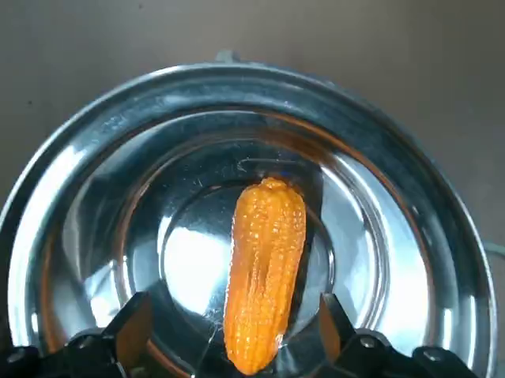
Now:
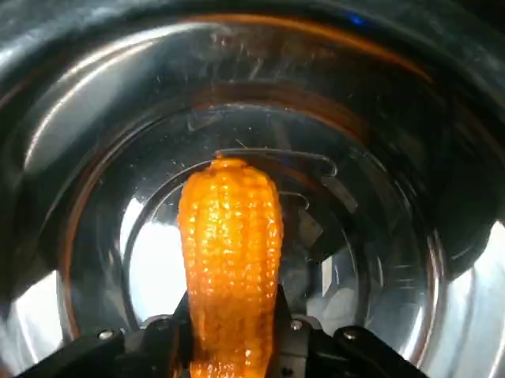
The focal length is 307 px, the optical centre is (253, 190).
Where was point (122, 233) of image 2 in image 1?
[160, 231]
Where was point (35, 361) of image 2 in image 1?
[103, 324]
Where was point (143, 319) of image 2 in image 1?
[175, 297]
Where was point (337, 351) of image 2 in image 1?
on the gripper
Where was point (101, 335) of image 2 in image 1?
on the gripper
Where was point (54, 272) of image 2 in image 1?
[112, 263]
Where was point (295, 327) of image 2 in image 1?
on the gripper
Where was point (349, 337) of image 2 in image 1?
on the gripper
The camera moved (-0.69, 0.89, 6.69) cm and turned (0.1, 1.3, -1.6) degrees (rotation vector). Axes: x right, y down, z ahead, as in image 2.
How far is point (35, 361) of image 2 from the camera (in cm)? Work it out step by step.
In image 1: (103, 324)
Lens distortion: small
With the camera's turn undone = (103, 324) rotated by (-0.1, -1.3, 1.6) degrees = (90, 322)
Shift in x = 90 − 35 = 55 px
Pixels from centre = 90 − 253 = -163 px
Depth = (focal length × move right − pixels from centre × move ahead) ÷ shift = (307 × (-0.69) − (-163) × 6.69) ÷ 55 = (-211.83 − (-1090.47)) ÷ 55 = 878.64 ÷ 55 = 16.0 cm
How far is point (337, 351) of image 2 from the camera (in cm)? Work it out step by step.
In image 1: it moves with the camera, so can't triangulate
Depth ≈ 10.1 cm
